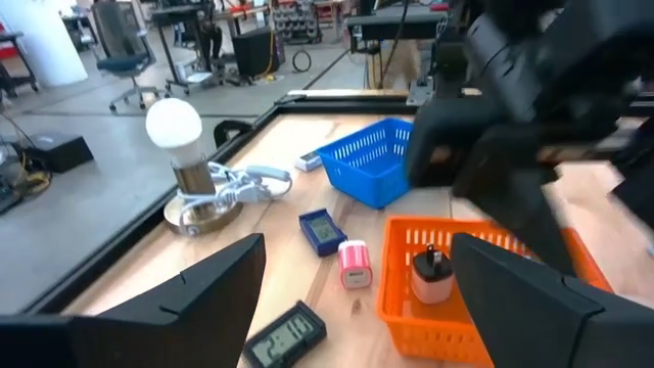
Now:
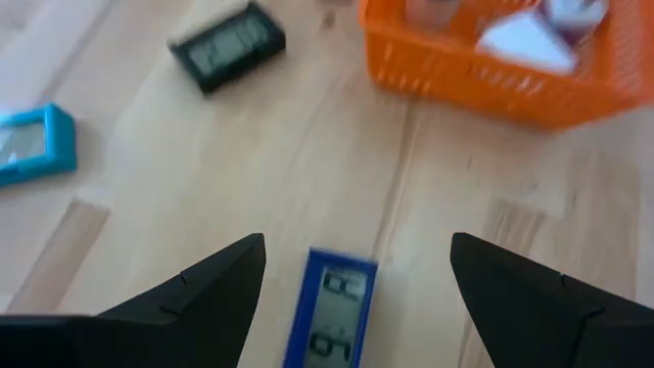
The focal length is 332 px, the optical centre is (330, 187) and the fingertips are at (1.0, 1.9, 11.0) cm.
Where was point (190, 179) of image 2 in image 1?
out of view
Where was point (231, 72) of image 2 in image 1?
[286, 360]
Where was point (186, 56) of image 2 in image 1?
[250, 350]
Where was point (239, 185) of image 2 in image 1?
out of view
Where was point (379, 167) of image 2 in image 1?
out of view
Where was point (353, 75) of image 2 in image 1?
[383, 349]
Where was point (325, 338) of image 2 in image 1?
out of view
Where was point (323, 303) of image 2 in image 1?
out of view
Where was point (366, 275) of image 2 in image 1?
out of view
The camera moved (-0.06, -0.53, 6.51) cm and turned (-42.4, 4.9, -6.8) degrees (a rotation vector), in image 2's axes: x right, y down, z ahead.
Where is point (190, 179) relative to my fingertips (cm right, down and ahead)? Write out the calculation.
Match in image 1: out of view, so can't triangulate
Depth by eye ~ 18.4 cm
Right of the camera = (x - centre x) * depth / focal length = (190 - 330) * 18.4 / 332 = -7.8 cm
Down from the camera = (y - centre y) * depth / focal length = (179 - 187) * 18.4 / 332 = -0.4 cm
Offset = (right, down, depth) - fingertips = (-7.8, -0.4, 18.4) - (1.0, 1.9, 11.0) = (-8.8, -2.3, 7.4) cm
If I closed now, would that point be between the fingertips? no
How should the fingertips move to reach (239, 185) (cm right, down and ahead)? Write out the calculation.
Match in image 1: out of view, so can't triangulate
Depth by eye ~ 18.4 cm
Right of the camera = (x - centre x) * depth / focal length = (239 - 330) * 18.4 / 332 = -5.0 cm
Down from the camera = (y - centre y) * depth / focal length = (185 - 187) * 18.4 / 332 = -0.1 cm
Offset = (right, down, depth) - fingertips = (-5.0, -0.1, 18.4) - (1.0, 1.9, 11.0) = (-6.0, -2.0, 7.4) cm
If I closed now, would that point be between the fingertips? no
